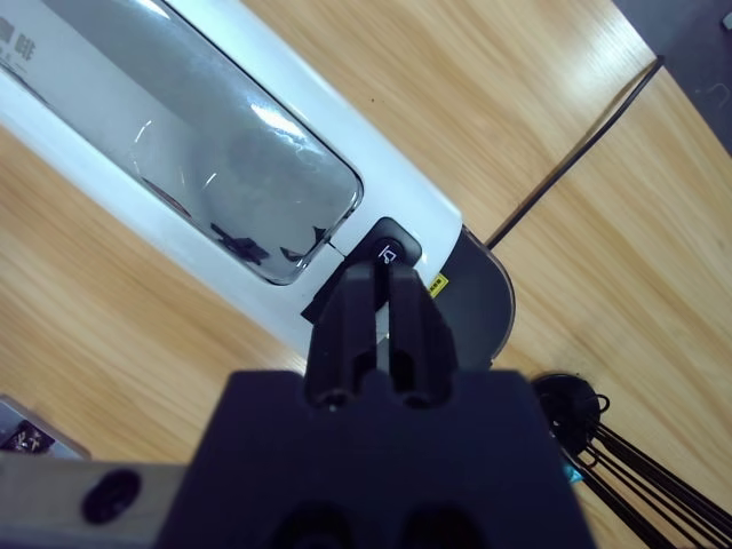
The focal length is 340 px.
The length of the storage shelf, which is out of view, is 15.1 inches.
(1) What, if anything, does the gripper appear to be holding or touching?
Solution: The gripper does not appear to be holding anything, although its fingertips are at or near a black button on a white appliance.
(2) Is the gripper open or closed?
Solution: Almost fully closed
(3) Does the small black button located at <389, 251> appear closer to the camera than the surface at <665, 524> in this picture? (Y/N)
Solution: Y
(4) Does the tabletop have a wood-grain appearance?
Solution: Yes, it does
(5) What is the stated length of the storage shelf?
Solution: 15.1 inches
